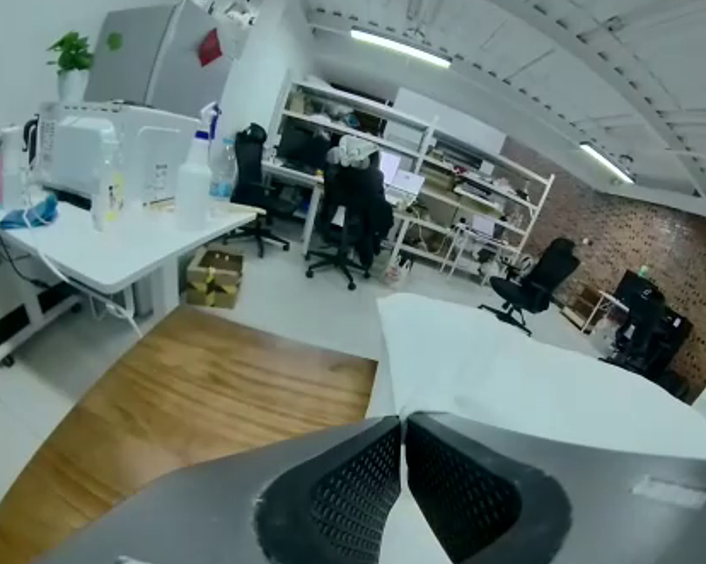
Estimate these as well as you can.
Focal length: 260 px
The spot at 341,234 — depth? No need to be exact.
approx. 2.1 m
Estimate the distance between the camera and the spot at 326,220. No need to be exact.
approx. 2.1 m
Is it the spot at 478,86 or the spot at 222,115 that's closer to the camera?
the spot at 222,115
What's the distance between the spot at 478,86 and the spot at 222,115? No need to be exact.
approx. 3.1 m
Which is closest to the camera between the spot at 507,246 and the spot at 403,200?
the spot at 403,200
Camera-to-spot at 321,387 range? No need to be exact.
approx. 0.3 m
